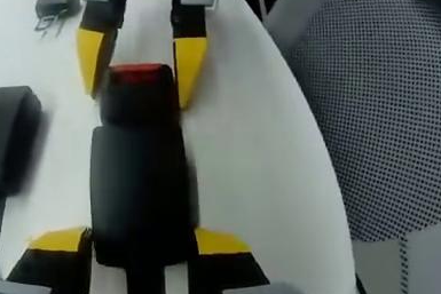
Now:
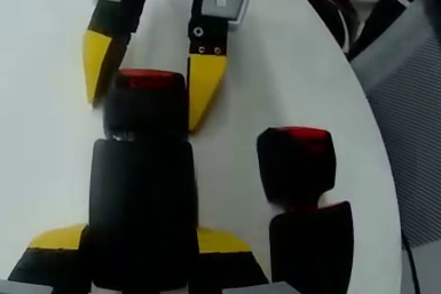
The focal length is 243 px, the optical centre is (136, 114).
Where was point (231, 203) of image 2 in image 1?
[70, 137]
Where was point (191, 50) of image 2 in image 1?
moved
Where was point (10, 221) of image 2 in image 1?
out of view
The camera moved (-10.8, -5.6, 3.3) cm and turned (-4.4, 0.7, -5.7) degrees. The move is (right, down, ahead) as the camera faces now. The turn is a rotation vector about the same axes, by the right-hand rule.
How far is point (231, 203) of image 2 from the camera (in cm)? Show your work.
In image 1: (70, 137)
Lens distortion: too large to triangulate
Depth by eye ≈ 13.5 cm
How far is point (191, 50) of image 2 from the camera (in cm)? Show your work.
In image 1: it moved, so can't triangulate
Depth by eye ≈ 13.9 cm
